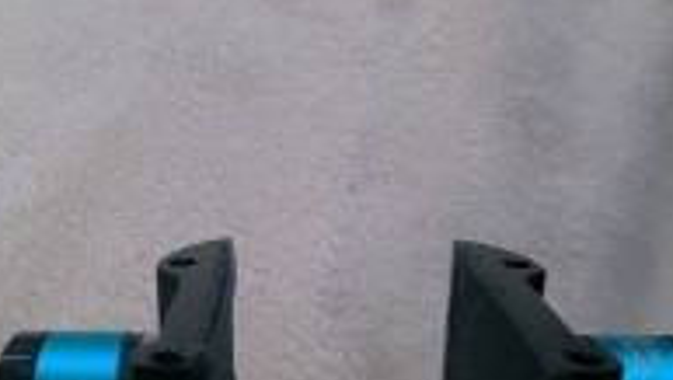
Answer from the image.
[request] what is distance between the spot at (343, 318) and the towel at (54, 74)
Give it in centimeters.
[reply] 10.5
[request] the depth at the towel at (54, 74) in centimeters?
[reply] 20.1
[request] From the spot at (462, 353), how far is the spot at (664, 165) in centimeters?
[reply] 11.1
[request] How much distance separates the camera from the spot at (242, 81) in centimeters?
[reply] 20.3
